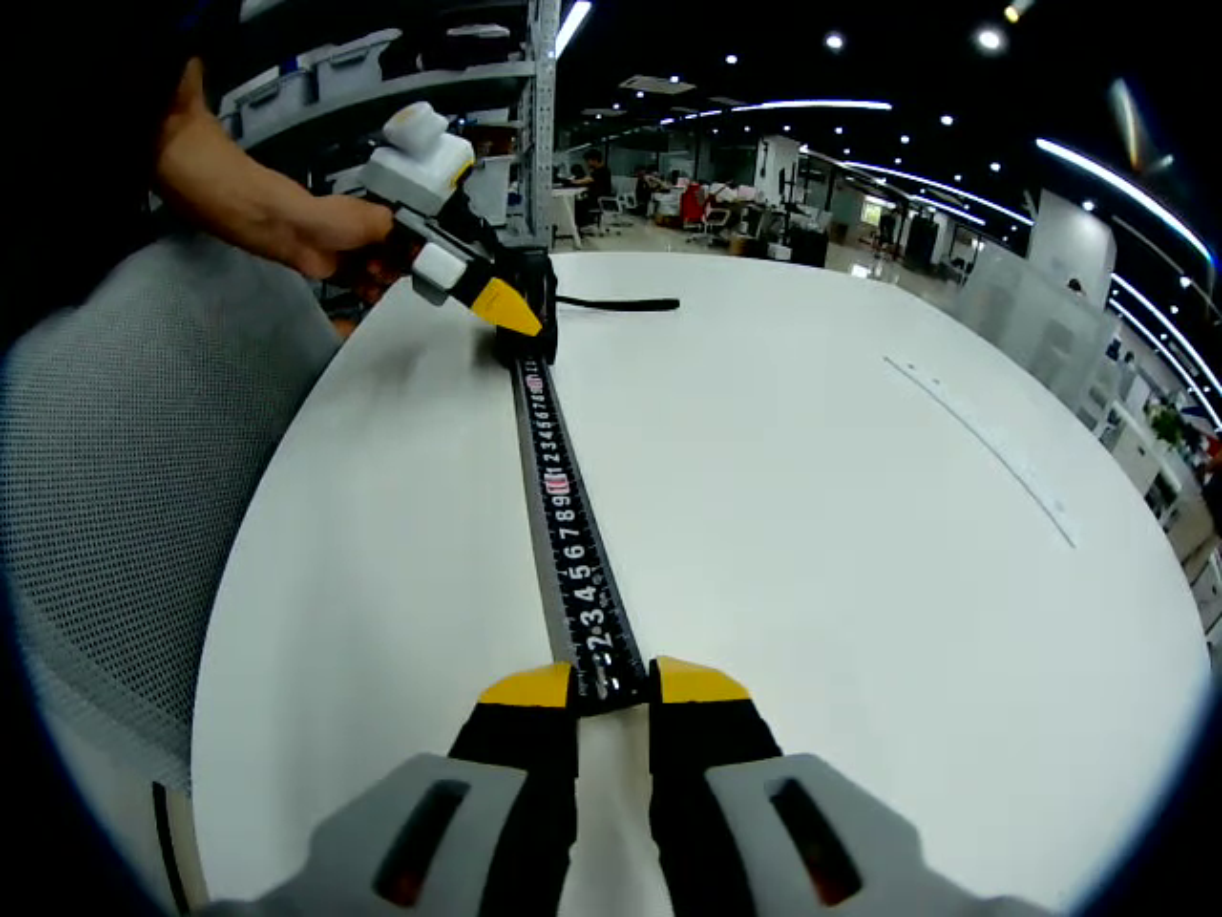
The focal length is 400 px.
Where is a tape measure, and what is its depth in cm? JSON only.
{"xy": [587, 619], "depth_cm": 13.6}
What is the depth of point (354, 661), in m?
0.122
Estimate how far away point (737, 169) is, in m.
4.826
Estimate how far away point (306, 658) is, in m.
0.118
